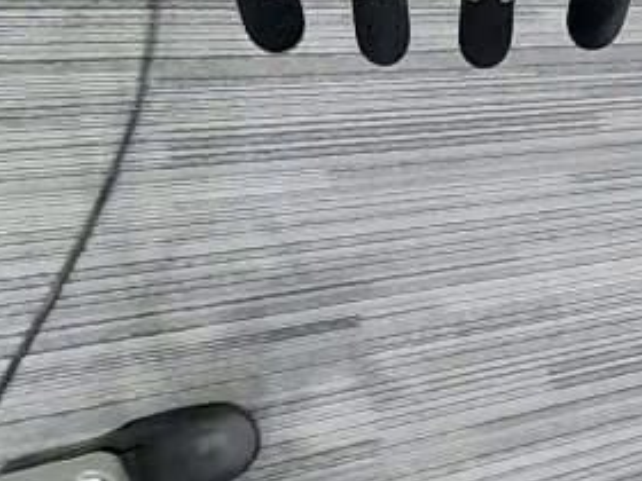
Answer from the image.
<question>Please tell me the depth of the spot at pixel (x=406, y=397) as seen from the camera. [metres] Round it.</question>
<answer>approx. 0.65 m</answer>
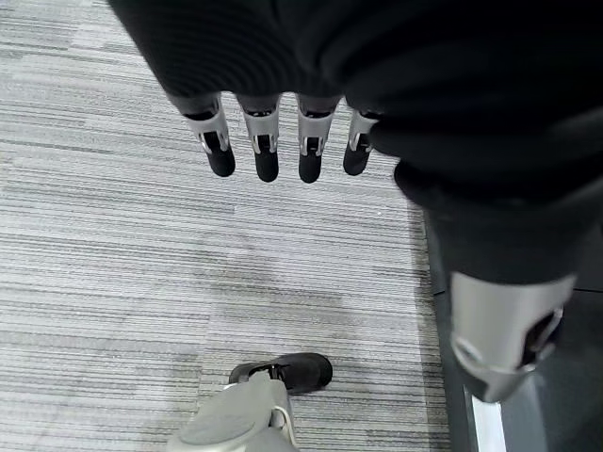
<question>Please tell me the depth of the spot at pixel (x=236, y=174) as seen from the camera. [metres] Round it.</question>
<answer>approx. 0.69 m</answer>
